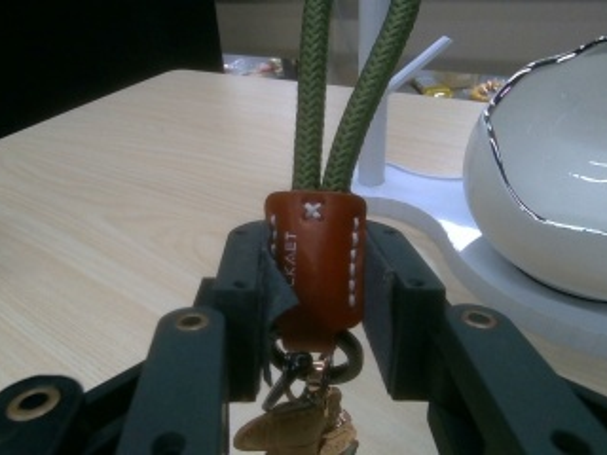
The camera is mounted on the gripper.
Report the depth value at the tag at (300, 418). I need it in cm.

8.3 centimeters.

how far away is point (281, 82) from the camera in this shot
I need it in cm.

Roughly 57.1 centimeters from the viewpoint.

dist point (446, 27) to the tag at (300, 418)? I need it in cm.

Somewhere around 155.1 centimeters.

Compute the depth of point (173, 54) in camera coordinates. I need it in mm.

I'd estimate 1200 millimeters.

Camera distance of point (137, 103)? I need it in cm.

The depth is 54.8 centimeters.

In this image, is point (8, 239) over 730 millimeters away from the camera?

nope

